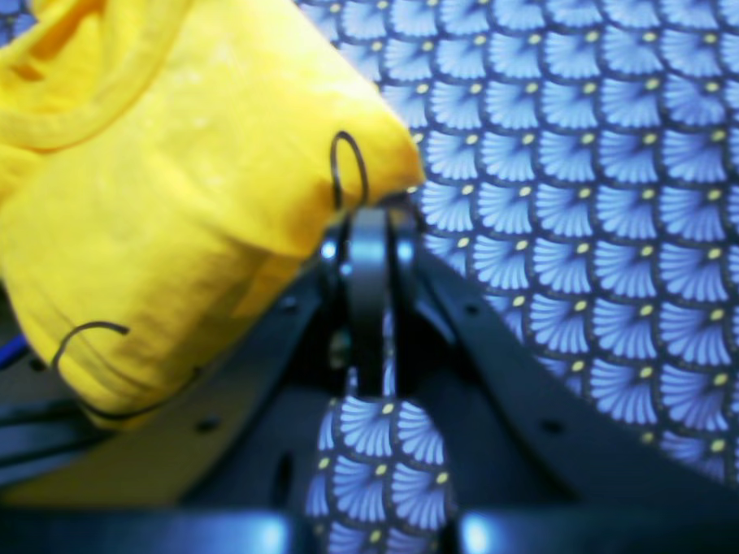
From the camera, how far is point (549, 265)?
Approximately 21.0 cm.
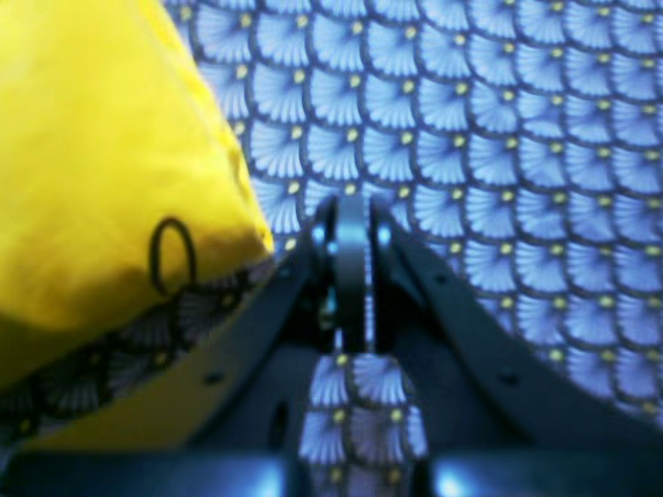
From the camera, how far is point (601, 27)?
Approximately 20.5 cm.
